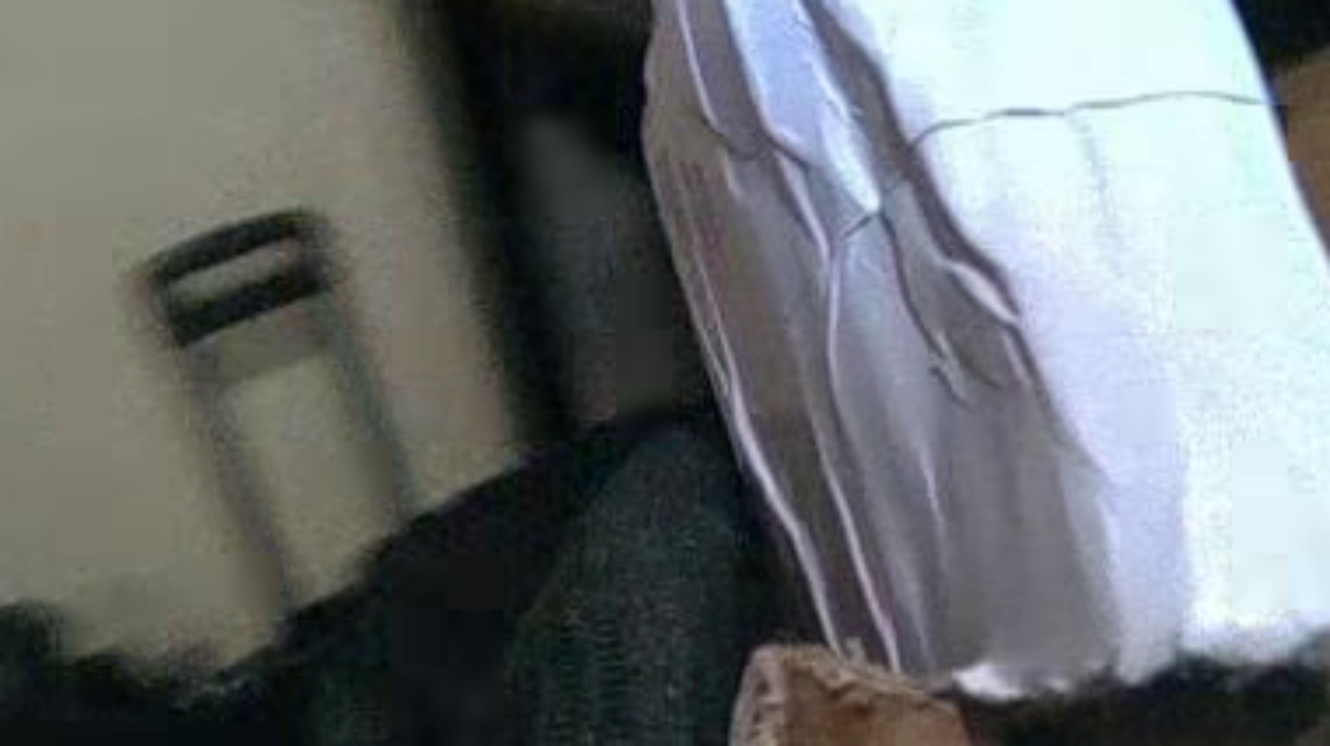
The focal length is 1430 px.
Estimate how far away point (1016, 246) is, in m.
0.063
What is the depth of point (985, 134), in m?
0.065
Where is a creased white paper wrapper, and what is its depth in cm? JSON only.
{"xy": [1034, 351], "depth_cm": 6.1}
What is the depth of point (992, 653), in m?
0.062
